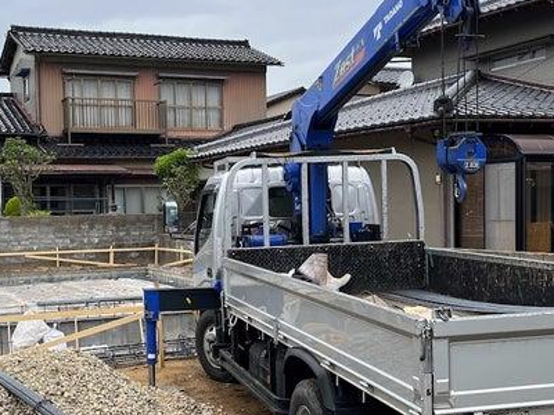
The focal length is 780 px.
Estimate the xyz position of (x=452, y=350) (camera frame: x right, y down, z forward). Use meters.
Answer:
(0.80, 0.66, 3.62)

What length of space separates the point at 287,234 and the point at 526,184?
24.7 feet

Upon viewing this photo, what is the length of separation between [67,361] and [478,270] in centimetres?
395

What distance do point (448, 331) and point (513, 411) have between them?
554 mm

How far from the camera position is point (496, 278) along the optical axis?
7.01 metres

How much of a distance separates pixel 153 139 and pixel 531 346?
25935mm

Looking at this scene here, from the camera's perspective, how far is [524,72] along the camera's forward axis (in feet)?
62.5

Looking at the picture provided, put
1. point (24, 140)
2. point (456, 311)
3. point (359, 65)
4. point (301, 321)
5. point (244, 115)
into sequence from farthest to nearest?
point (244, 115) > point (24, 140) > point (359, 65) > point (456, 311) > point (301, 321)

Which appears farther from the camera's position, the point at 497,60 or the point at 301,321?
the point at 497,60

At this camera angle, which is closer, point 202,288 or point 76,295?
point 202,288

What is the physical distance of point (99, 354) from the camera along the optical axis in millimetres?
9947

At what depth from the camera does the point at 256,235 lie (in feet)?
27.4

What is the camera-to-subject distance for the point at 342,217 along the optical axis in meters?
8.40

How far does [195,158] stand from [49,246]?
16.4 feet

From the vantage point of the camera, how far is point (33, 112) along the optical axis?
27818mm

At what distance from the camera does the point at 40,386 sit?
6.63 m

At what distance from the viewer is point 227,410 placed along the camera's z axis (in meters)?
7.74

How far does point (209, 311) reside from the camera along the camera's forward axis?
8.59 meters

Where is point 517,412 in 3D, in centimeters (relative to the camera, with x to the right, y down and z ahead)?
(113, 98, 376)

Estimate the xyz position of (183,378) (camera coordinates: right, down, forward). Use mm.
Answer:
(-1111, 2032, 9066)

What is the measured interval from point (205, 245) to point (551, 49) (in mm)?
12738

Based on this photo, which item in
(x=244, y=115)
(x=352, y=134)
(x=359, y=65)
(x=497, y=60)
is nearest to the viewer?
(x=359, y=65)
